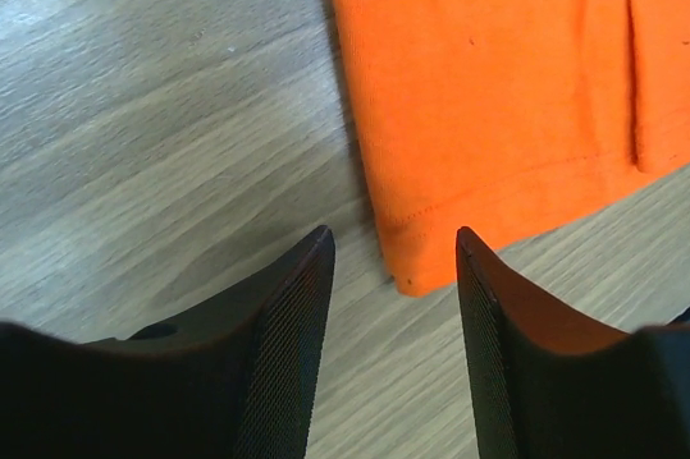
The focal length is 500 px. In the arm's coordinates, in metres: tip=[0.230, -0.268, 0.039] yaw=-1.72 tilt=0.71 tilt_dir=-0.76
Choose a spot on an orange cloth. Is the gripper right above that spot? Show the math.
Orange cloth: pixel (565, 27)
Where the gripper would land: (361, 208)
Error right in the picture ≈ 0.079 m
Error up in the picture ≈ 0.058 m
Picture right, in the arm's axes = (cos(yaw), sin(yaw)) = (cos(-1.72), sin(-1.72)) = (-0.149, -0.989)
Picture up, in the arm's axes = (-sin(yaw), cos(yaw)) = (0.989, -0.149)
Move = error right * picture right + error up * picture up = 0.079 * (-0.149, -0.989) + 0.058 * (0.989, -0.149) = (0.046, -0.087) m
New position = tip + move = (0.230, -0.268) + (0.046, -0.087) = (0.276, -0.355) m
Distance to move = sqrt(0.046^2 + (-0.087)^2) = 0.098 m
Lined up (within 0.02 m)? 0.098 >= 0.02, so no
